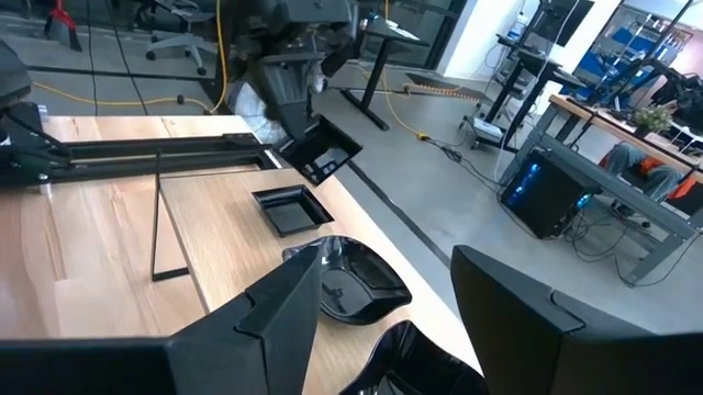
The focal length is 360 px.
**Is the roundish plate at column 352, row 280 less than 0.58 feet away from where the picture was taken?
[a] No [b] Yes**
[a] No

**Please verify whether the lens is less than 14 feet from the surface at column 664, row 102.
[a] No [b] Yes**
[b] Yes

**Compare the depth of the surface at column 264, row 326 and the surface at column 591, row 42; which is closer to the camera?
[a] the surface at column 264, row 326 [b] the surface at column 591, row 42**
[a] the surface at column 264, row 326

**Quick one: depth of the surface at column 87, row 75?
[a] 11 feet [b] 7 feet [c] 3 feet [d] 5 feet**
[b] 7 feet

